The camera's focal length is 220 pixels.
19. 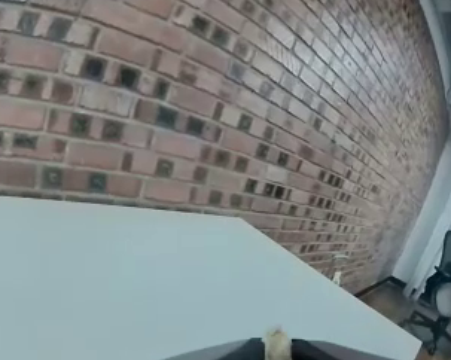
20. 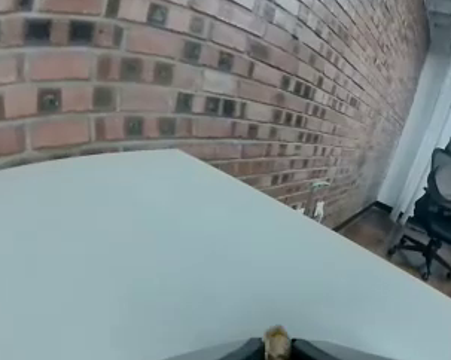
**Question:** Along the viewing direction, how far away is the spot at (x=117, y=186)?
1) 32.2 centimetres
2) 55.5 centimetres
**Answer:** 1

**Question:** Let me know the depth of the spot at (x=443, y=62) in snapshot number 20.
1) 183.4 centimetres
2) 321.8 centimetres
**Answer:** 1

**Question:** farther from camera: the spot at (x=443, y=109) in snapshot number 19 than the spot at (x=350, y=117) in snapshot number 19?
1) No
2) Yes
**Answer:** 2

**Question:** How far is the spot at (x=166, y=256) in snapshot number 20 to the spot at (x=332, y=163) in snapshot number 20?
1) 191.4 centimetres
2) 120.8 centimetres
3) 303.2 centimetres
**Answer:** 2

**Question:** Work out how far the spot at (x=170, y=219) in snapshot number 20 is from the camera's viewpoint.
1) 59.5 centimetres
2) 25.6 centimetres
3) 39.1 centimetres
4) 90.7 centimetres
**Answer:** 2

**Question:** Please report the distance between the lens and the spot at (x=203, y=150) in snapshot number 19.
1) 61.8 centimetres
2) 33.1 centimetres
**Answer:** 1

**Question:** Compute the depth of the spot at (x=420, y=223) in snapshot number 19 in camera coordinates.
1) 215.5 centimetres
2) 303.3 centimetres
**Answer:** 1

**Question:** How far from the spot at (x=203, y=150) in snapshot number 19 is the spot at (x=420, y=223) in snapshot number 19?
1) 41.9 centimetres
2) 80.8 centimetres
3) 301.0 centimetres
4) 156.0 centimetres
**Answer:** 3

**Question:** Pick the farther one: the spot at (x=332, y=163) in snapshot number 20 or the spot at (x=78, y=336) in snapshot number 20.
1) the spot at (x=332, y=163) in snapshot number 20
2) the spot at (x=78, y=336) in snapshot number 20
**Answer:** 1

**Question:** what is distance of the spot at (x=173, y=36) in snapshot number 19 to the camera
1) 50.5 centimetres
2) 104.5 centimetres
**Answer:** 1

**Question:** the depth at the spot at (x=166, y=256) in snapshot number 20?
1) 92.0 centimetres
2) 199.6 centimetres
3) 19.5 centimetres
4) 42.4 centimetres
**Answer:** 3

